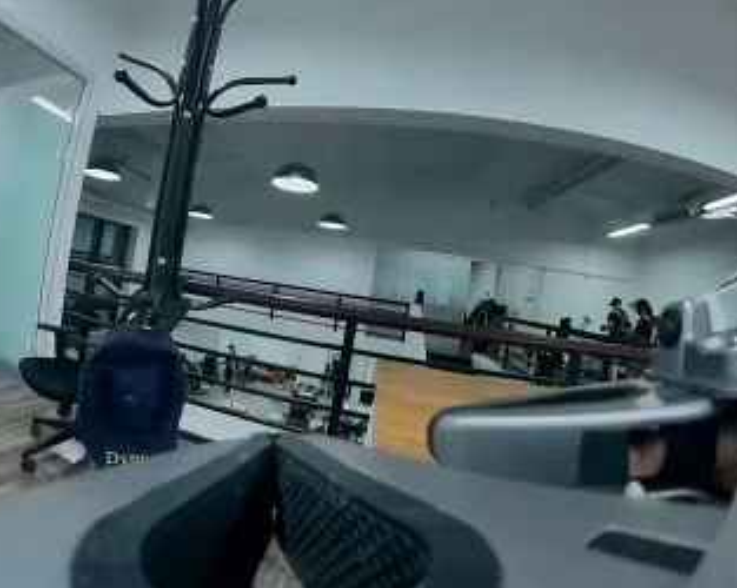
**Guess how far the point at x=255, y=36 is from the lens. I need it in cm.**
183.4

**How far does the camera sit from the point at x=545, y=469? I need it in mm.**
119

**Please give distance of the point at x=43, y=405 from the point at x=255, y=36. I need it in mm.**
2851

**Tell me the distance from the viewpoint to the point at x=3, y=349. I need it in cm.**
174.7

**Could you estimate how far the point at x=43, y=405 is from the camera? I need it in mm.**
1662

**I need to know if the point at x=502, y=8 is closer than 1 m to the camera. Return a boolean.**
false

